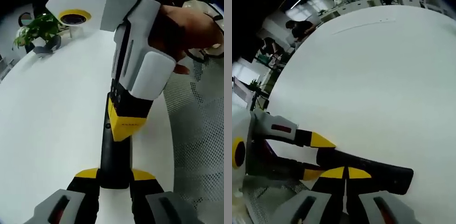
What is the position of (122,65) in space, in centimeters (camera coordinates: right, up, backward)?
(0.9, 4.4, -8.8)

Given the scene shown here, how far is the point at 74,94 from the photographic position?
19.5cm

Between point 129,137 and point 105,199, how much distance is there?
98 mm

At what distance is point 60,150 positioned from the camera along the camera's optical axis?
0.14 metres

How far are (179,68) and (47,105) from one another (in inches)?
9.85

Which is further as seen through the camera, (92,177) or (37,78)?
(37,78)

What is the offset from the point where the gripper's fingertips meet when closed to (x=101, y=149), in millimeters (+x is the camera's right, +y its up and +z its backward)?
(-16, 9, -9)

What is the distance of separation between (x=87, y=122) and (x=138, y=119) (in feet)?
0.33

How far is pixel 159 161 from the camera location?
0.395 ft

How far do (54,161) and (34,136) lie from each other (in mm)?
74

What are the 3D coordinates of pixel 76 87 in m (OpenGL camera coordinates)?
(-0.078, 0.054, -0.206)

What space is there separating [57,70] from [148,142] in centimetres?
31.3

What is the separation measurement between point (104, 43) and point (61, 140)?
1.343 feet

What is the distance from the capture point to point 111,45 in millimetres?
338

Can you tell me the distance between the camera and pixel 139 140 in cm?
14.0

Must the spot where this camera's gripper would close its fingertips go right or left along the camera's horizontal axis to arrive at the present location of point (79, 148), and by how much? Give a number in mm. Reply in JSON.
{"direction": "left", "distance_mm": 52}

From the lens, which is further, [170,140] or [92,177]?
[170,140]

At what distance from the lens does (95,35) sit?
0.47 m

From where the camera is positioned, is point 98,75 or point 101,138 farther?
point 98,75

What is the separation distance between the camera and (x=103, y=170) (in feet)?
0.36

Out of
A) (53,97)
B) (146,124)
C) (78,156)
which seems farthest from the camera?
(53,97)

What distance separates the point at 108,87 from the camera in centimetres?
20.1

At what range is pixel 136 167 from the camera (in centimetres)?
11.9

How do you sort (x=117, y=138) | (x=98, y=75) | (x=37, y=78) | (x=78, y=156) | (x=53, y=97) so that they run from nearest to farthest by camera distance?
(x=117, y=138)
(x=78, y=156)
(x=53, y=97)
(x=98, y=75)
(x=37, y=78)

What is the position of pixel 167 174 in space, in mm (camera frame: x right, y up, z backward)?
(82, -92, -108)

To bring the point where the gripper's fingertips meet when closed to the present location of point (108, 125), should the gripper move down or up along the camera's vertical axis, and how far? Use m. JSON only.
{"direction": "up", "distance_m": 0.040}

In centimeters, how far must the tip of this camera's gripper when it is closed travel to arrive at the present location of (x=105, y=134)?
3.5
